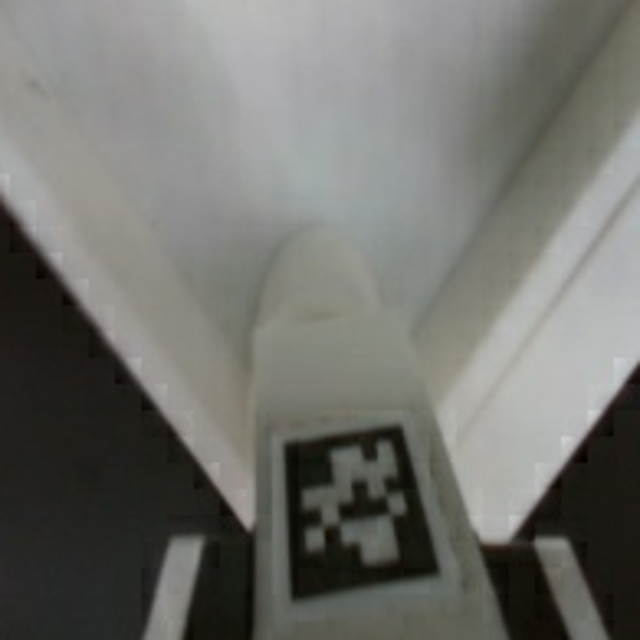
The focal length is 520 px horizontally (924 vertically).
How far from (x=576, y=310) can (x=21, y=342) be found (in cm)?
13.7

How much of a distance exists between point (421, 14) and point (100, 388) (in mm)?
100

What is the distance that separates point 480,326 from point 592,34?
0.169 ft

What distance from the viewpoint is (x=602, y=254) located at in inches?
4.41

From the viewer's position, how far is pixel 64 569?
154 millimetres

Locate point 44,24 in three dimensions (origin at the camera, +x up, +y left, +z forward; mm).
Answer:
(39, 64, 121)

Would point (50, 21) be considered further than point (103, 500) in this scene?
No

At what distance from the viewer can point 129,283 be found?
0.368 feet

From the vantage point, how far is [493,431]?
120 mm

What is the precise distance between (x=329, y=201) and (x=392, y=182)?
0.016m

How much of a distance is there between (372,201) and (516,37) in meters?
0.042

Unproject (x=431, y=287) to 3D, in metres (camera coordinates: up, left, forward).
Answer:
(0.005, -0.030, 0.140)

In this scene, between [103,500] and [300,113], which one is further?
[103,500]

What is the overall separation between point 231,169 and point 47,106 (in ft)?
0.136

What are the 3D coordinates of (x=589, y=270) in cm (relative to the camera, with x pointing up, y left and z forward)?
(0.6, -5.9, 11.3)

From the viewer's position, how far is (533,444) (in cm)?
12.1

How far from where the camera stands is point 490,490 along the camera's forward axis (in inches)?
4.86

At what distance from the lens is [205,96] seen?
0.126 metres

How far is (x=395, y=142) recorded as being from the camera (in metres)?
0.131

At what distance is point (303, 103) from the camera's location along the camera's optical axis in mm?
128
